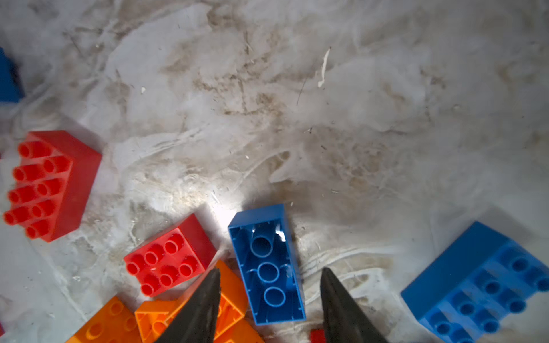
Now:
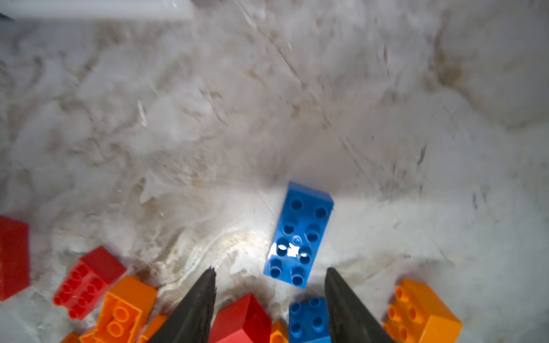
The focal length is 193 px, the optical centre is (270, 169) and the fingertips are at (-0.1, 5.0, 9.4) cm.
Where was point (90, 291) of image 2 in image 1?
[183, 272]
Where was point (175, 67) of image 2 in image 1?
[400, 24]
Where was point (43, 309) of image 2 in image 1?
[86, 260]
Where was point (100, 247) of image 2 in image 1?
[192, 215]
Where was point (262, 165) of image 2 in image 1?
[452, 191]
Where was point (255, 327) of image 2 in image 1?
out of view
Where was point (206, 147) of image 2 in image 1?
[391, 143]
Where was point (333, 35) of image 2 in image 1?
out of view
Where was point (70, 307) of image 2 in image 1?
[142, 279]
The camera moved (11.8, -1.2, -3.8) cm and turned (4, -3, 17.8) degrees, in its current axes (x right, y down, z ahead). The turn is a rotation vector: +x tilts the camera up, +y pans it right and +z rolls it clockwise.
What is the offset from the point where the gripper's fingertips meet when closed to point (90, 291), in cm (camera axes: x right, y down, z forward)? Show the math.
Match in image 1: (183, 272)
Lens distortion: small
Without the rotation = (183, 272) rotated by (-4, 3, -17.8) degrees = (229, 309)
Parallax in x = 229 - 90 = 139 px
Pixels from centre = 229 - 270 = -41 px
Depth = (focal length × move right - pixels from centre × move ahead) / parallax = (193 × 11.8 - (-41) × (-3.8)) / 139 = (2277.4 - 155.8) / 139 = 2121.6 / 139 = 15.3 cm
Right of the camera ≈ -14.4 cm
Down from the camera ≈ 9.1 cm
Offset = (right, down, depth) - fingertips = (-14.4, 9.1, 15.3) - (-0.1, 5.0, 9.4) = (-14.3, 4.1, 5.9) cm
Between the fingers? no
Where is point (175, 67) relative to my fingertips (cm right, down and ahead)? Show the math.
Match in image 1: (400, 24)
Lens distortion: small
Without the rotation = (400, 24) rotated by (-4, 3, -17.8) degrees = (359, 7)
Parallax in x = 359 - 175 = 184 px
Pixels from centre = 359 - 270 = 89 px
Depth = (focal length × move right - pixels from centre × move ahead) / parallax = (193 × 11.8 - 89 × (-3.8)) / 184 = (2277.4 - (-338.2)) / 184 = 2615.6 / 184 = 14.2 cm
Right of the camera ≈ -7.0 cm
Down from the camera ≈ -7.0 cm
Offset = (right, down, depth) - fingertips = (-7.0, -7.0, 14.2) - (-0.1, 5.0, 9.4) = (-6.9, -12.0, 4.8) cm
Between the fingers? no
